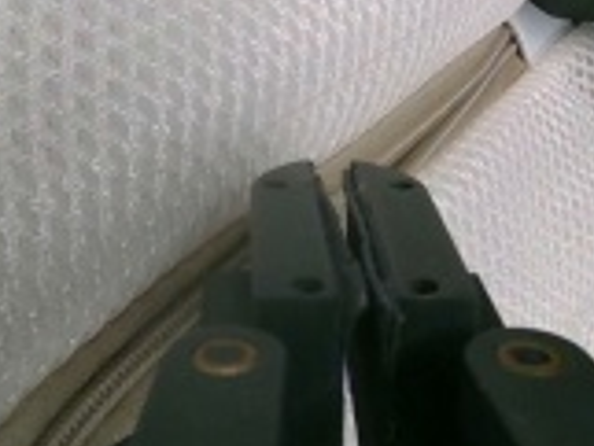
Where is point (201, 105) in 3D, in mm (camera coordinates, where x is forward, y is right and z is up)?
(115, -14, 17)

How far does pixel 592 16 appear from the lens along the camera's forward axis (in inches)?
7.74

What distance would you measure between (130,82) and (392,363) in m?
0.055

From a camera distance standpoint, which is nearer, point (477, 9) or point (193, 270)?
point (193, 270)

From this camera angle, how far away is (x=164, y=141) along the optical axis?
0.114 meters

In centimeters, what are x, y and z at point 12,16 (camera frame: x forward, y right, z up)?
(9.6, -3.5, 2.6)

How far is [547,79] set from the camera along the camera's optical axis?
0.618 ft

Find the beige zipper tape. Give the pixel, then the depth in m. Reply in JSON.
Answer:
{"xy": [83, 377], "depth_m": 0.094}

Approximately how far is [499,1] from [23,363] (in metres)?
0.133

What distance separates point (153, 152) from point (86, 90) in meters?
0.013

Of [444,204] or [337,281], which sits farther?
[444,204]

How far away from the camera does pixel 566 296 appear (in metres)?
0.183

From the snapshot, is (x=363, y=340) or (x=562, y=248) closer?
(x=363, y=340)

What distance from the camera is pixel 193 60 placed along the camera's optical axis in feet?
0.383

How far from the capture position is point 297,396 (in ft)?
0.265

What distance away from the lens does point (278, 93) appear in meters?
0.129

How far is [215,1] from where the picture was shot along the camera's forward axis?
0.391 ft

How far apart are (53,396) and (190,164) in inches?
1.50
